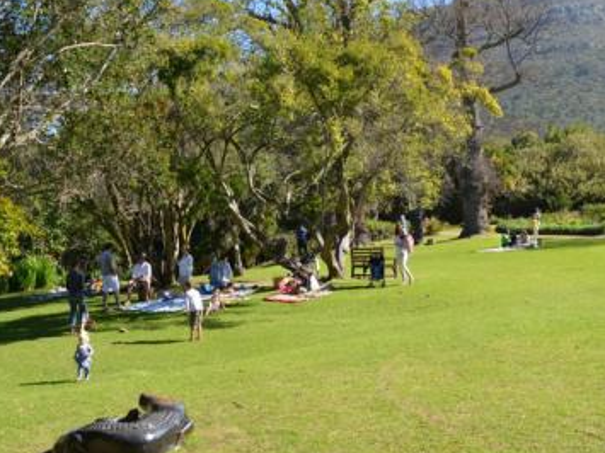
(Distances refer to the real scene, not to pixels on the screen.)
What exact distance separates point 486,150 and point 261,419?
4169 cm

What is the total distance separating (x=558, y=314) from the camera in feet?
46.0

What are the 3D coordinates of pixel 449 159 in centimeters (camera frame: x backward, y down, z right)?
(-4202, -381, 828)

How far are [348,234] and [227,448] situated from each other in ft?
52.1

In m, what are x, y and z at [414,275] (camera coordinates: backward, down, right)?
(-23.03, 1.50, 3.47)

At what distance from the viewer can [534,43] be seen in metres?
40.1

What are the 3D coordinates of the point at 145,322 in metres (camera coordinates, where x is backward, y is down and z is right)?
(-19.11, 2.48, -4.05)

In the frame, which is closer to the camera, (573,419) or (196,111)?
(573,419)

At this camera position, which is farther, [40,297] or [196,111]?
[40,297]

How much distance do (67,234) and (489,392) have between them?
98.9ft

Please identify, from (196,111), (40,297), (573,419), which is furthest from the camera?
(40,297)

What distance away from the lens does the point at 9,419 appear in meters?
9.90

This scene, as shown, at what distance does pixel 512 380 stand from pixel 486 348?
2.00m

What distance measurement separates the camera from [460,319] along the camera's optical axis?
1452cm

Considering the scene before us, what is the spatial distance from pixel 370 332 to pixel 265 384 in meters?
4.12

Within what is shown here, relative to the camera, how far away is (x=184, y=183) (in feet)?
71.7

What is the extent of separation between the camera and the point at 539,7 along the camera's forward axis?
131ft

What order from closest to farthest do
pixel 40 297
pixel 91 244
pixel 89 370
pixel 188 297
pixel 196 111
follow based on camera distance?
pixel 89 370 < pixel 188 297 < pixel 196 111 < pixel 40 297 < pixel 91 244

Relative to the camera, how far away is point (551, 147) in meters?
47.8

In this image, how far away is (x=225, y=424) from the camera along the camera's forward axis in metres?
8.92

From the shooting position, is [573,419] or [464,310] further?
[464,310]

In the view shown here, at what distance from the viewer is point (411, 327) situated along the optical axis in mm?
14265

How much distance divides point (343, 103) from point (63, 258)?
23.8m
